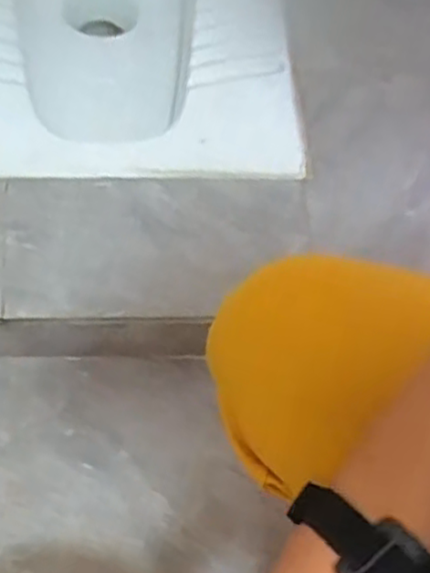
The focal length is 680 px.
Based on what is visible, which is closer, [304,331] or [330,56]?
[304,331]

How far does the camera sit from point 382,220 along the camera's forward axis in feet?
2.523

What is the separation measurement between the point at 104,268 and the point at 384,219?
0.299 meters

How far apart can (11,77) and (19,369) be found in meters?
0.314

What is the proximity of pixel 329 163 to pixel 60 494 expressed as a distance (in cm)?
44.3

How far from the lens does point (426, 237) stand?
773 mm

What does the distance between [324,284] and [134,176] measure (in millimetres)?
353

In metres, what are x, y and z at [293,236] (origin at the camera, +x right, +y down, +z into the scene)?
(0.076, -0.045, 0.728)

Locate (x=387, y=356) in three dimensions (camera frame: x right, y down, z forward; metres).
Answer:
(0.101, 0.044, 0.426)

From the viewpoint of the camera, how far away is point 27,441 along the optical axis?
2.143 ft

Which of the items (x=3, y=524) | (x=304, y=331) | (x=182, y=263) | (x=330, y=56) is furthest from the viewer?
(x=330, y=56)

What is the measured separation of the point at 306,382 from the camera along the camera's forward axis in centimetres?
42.3

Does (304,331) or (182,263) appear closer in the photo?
(304,331)

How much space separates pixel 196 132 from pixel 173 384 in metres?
0.270

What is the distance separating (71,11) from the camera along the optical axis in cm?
104.4

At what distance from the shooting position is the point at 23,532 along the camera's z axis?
1.991 ft

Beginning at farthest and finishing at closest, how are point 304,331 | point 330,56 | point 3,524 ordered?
point 330,56, point 3,524, point 304,331

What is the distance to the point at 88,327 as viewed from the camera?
65.2 centimetres

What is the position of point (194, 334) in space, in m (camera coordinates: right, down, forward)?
(-0.021, 0.049, 0.688)

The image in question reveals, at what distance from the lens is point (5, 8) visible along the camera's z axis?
2.691 feet

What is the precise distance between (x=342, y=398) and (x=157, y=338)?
0.296 metres

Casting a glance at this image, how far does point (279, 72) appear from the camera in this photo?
0.842 m

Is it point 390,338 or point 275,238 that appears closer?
point 390,338
